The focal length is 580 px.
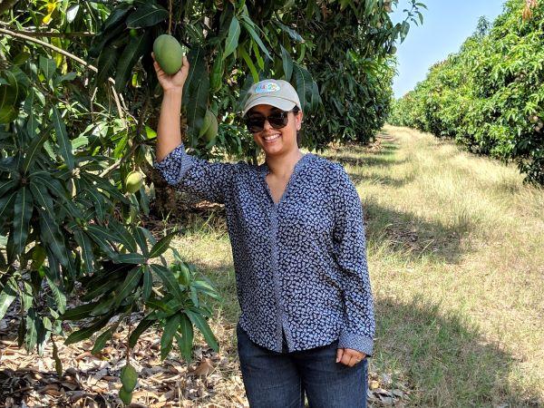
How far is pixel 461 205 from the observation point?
8.25m

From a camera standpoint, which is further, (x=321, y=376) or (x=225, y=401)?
(x=225, y=401)

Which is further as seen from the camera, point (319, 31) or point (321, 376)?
point (319, 31)

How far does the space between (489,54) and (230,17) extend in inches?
494

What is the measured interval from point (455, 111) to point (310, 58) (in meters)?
20.6

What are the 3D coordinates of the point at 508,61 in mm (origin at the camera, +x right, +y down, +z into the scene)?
(3941, -2384, 9523)

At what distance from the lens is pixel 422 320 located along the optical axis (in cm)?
439

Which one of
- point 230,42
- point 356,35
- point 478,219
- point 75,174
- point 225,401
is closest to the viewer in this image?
point 230,42

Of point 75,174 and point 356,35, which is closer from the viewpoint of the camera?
point 75,174

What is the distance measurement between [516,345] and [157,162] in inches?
127

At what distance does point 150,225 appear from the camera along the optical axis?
23.3 feet

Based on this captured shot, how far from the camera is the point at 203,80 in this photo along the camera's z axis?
1534 mm

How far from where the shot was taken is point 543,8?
879 centimetres

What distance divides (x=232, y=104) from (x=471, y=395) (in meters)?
3.14

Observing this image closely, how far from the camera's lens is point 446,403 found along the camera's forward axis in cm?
326

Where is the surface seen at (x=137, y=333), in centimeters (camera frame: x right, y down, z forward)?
(-39, 38, 171)

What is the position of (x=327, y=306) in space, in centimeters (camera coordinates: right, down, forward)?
(17, 32, 179)

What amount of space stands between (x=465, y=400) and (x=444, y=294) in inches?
69.1

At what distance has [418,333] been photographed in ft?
13.7

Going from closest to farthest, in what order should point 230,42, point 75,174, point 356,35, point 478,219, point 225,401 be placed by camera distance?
point 230,42 < point 75,174 < point 225,401 < point 356,35 < point 478,219

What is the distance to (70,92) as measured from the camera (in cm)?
311

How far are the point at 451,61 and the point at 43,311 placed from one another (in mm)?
28895

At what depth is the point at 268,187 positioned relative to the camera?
6.04 feet
